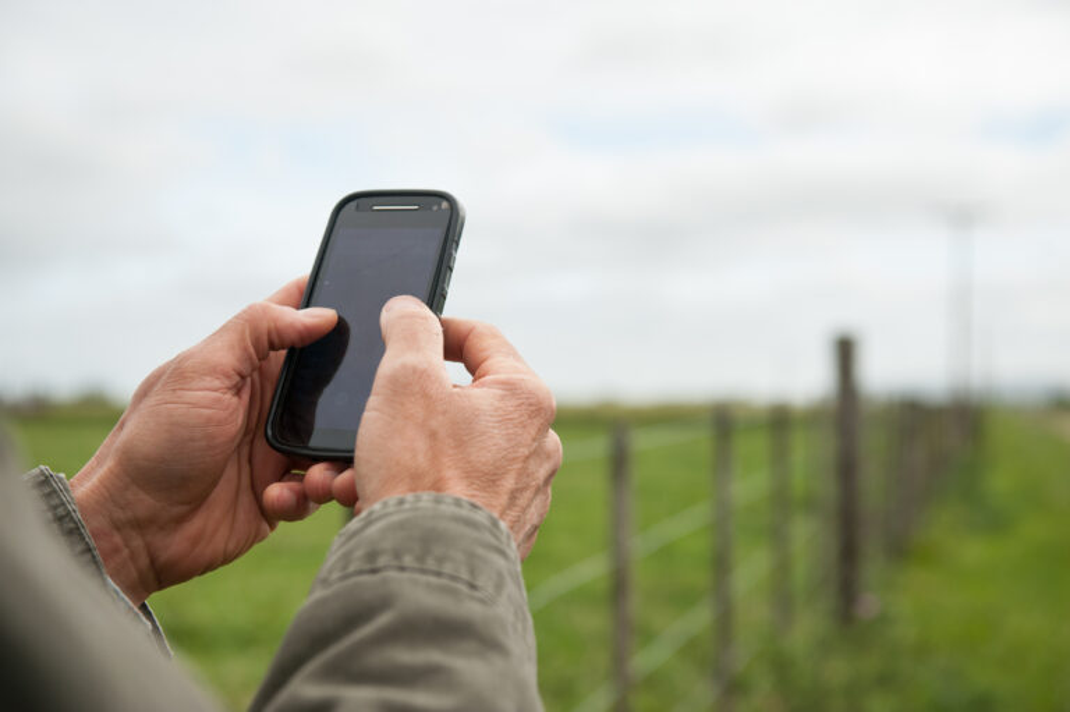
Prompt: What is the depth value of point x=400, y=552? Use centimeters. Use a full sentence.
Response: The distance from the camera to point x=400, y=552 is 79.4 cm.

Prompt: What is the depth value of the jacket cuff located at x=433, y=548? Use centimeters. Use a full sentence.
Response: The distance from the camera to the jacket cuff located at x=433, y=548 is 80.1 cm.

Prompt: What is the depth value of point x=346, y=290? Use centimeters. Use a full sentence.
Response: The distance from the camera to point x=346, y=290 is 114.1 cm.

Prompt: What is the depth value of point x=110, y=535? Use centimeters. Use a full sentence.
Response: The distance from the camera to point x=110, y=535 is 108.1 cm.

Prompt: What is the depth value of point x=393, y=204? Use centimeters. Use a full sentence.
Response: The distance from the camera to point x=393, y=204 is 118.8 cm.

